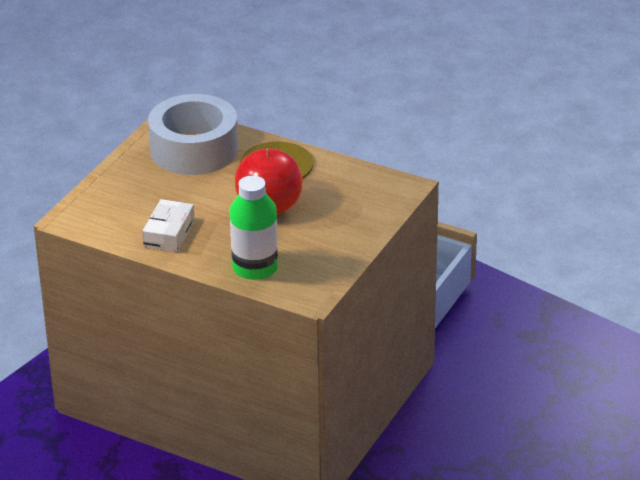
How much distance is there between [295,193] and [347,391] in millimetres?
244

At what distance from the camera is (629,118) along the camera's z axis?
15.982 ft

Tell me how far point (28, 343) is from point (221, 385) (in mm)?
1790

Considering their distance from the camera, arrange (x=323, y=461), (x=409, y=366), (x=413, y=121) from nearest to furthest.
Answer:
(x=323, y=461) → (x=409, y=366) → (x=413, y=121)

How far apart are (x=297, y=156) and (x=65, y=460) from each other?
1.565 ft

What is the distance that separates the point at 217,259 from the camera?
2.472 metres

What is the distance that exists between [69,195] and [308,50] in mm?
2597

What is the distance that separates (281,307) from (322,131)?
2469mm

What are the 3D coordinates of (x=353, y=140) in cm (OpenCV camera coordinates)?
(7.7, -22.7, 481.4)

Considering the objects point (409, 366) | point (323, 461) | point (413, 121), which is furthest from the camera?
point (413, 121)

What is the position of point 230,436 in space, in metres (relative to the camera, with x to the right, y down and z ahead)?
(-0.109, 0.239, 2.562)

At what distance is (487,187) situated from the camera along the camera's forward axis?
4.659m

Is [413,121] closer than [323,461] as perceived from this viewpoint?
No

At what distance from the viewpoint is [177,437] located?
8.569 ft

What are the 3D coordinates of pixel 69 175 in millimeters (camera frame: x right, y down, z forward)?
(-561, -144, 4717)

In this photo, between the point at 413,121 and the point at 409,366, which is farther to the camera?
the point at 413,121

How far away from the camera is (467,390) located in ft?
8.932

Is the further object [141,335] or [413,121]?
[413,121]

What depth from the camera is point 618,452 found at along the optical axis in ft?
8.611

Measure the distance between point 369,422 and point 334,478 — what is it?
0.095 m

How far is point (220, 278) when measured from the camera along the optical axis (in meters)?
2.443

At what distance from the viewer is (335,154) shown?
264.3cm

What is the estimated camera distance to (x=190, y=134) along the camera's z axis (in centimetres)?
268.3
